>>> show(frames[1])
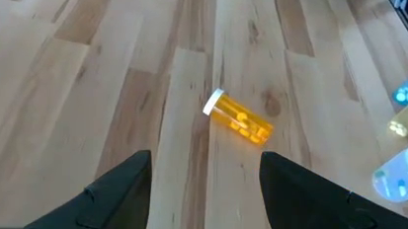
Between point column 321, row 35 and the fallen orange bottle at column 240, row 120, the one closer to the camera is the fallen orange bottle at column 240, row 120.
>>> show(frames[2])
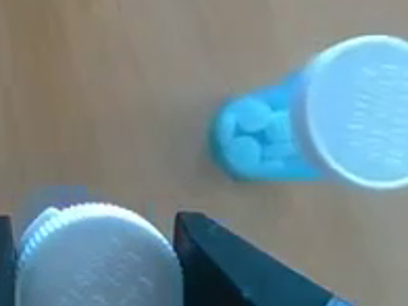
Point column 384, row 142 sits 12.4cm from the camera.
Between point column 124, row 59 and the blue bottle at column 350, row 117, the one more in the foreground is the blue bottle at column 350, row 117.
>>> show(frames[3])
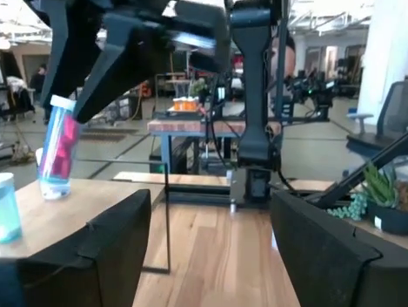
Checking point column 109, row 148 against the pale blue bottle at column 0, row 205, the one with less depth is the pale blue bottle at column 0, row 205.
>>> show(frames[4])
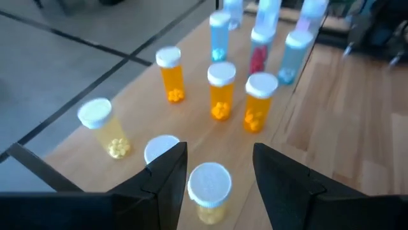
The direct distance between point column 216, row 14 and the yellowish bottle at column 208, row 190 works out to 23.2cm.
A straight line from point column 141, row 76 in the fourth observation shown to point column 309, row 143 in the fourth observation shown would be 31.8cm long.
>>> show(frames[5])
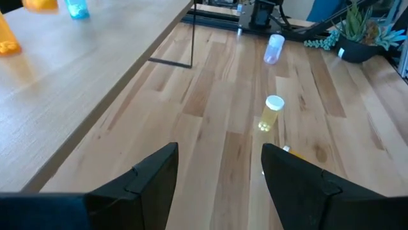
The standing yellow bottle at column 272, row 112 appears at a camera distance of 31.8cm.
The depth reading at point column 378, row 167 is 31.7cm.
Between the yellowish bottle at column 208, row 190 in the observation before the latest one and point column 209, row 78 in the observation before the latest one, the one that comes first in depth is the yellowish bottle at column 208, row 190 in the observation before the latest one.
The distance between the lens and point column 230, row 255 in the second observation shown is 9.3cm.
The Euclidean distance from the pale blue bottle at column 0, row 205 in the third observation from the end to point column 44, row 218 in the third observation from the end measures 5.7cm.
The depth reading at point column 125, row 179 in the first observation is 8.0cm.
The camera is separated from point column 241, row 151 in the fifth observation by 32.1cm.
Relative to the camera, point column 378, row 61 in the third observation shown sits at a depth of 360.1cm.
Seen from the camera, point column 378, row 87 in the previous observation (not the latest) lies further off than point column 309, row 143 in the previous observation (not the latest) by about 8.9cm.
